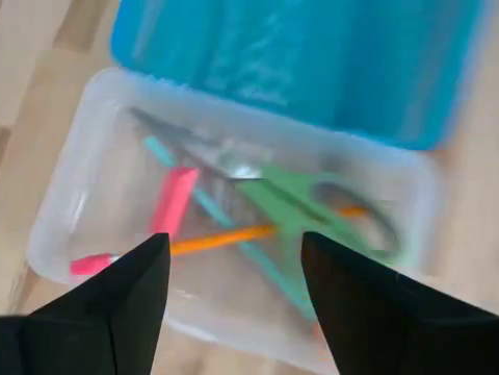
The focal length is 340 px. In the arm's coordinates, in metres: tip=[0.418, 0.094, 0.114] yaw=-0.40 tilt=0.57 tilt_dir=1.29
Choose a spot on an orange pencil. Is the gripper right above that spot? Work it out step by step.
Orange pencil: pixel (224, 242)
Where the gripper would land: (237, 251)
Gap right in the picture ≈ -0.008 m
Gap up in the picture ≈ 0.005 m
Picture right, in the arm's axes = (cos(yaw), sin(yaw)) = (cos(-0.40), sin(-0.40)) = (0.921, -0.389)
Picture up, in the arm's axes = (-sin(yaw), cos(yaw)) = (0.389, 0.921)
Move = gap right × picture right + gap up × picture up = -0.008 × (0.921, -0.389) + 0.005 × (0.389, 0.921) = (-0.005, 0.008) m
New position = tip + move = (0.418, 0.094) + (-0.005, 0.008) = (0.413, 0.102) m
Distance to move = √((-0.005)² + 0.008²) = 0.009 m
Lined up (within 0.02 m)? 0.009 < 0.02, so yes
